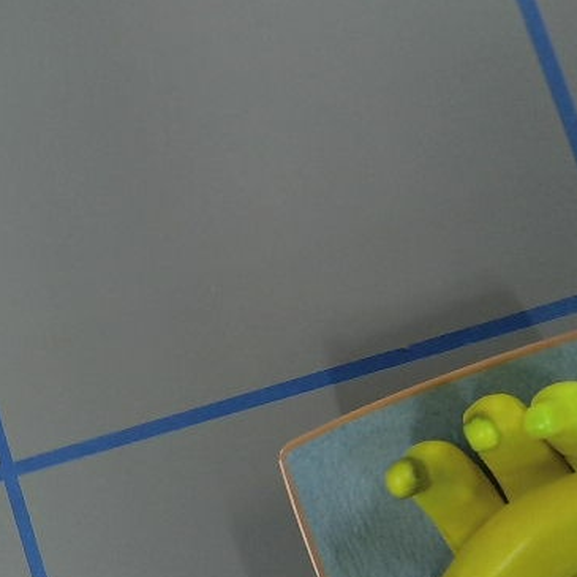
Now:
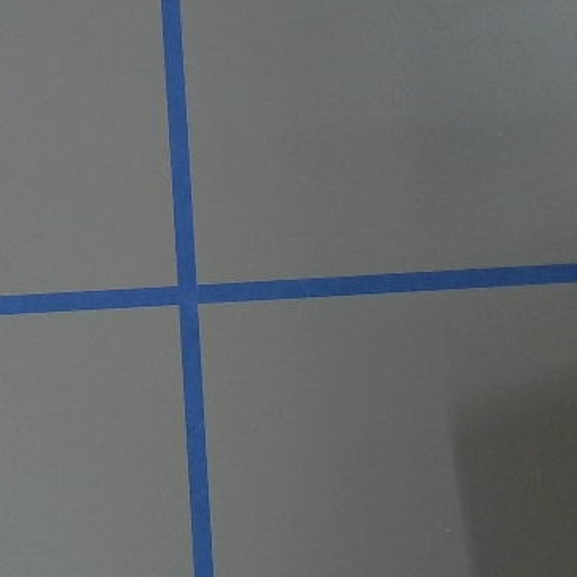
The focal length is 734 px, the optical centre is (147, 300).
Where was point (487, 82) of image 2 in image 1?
[196, 248]
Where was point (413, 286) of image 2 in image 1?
[177, 425]
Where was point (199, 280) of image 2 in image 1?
[15, 458]
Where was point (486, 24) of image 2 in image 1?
[184, 201]
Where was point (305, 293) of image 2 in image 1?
[96, 449]
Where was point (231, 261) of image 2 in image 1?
[34, 437]
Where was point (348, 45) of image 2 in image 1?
[82, 246]
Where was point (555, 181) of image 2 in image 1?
[269, 314]
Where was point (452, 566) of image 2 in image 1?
out of view
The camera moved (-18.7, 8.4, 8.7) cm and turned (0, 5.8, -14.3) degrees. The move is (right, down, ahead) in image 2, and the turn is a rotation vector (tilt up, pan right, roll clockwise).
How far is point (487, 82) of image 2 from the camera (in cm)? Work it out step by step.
Same point in image 1: (196, 248)
Lens distortion: small
Without the rotation = (196, 248) rotated by (0, -5.8, 14.3) degrees = (134, 253)
Disparity in x = 134 − 487 = -353 px
Pixels from centre = 134 − 147 = -13 px
Depth = (focal length × move right − pixels from centre × move ahead) ÷ disparity = (734 × (-18.7) − (-13) × 8.7) ÷ (-353) = (-13725.8 − (-113.1)) ÷ (-353) = -13612.7 ÷ (-353) = 38.6 cm
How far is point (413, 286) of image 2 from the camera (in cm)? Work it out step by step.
Same point in image 1: (177, 425)
Lens distortion: small
Without the rotation = (177, 425) rotated by (0, -5.8, 14.3) degrees = (71, 420)
Disparity in x = 71 − 413 = -342 px
Pixels from centre = 71 − 147 = -76 px
Depth = (focal length × move right − pixels from centre × move ahead) ÷ disparity = (734 × (-18.7) − (-76) × 8.7) ÷ (-342) = (-13725.8 − (-661.2)) ÷ (-342) = -13064.6 ÷ (-342) = 38.2 cm
